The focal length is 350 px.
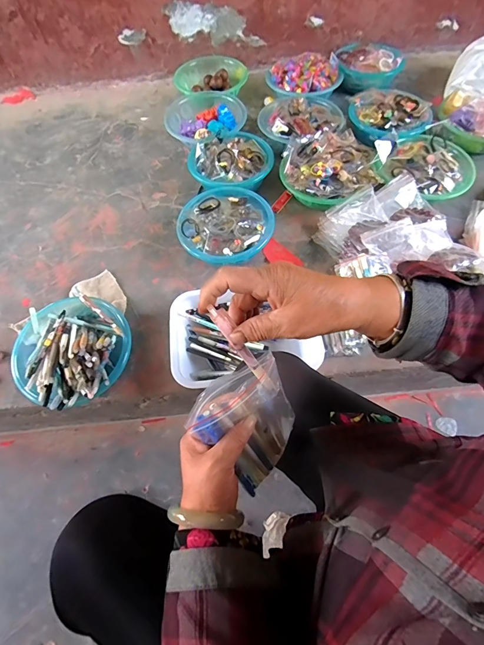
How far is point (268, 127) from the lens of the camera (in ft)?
3.332

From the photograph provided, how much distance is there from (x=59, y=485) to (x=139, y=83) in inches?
53.18

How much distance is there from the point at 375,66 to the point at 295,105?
34.4 cm

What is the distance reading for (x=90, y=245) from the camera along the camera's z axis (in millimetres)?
899

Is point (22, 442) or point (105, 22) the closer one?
point (22, 442)

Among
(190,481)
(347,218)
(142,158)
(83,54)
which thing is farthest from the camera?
(83,54)

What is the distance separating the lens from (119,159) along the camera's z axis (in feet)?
3.484

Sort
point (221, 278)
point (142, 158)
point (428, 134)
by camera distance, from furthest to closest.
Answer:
1. point (142, 158)
2. point (428, 134)
3. point (221, 278)

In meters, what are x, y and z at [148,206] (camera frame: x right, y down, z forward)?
(-0.259, -0.319, 0.957)

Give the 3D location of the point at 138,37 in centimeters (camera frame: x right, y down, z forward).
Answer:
(-35.4, -97.2, 118.1)

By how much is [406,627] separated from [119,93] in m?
1.560

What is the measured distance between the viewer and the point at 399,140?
93.4 cm

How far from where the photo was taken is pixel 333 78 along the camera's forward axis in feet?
3.659

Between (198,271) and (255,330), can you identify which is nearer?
(255,330)

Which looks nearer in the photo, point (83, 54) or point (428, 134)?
point (428, 134)

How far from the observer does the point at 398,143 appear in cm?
93.2

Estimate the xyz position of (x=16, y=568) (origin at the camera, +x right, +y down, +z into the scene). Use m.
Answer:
(-0.465, 0.507, 0.716)

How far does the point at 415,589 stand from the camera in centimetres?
21.2

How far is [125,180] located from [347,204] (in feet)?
2.090

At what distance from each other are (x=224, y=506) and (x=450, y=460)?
0.203m

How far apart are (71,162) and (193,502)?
1103 mm

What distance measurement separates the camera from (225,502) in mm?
329

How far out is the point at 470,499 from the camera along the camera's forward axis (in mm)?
237
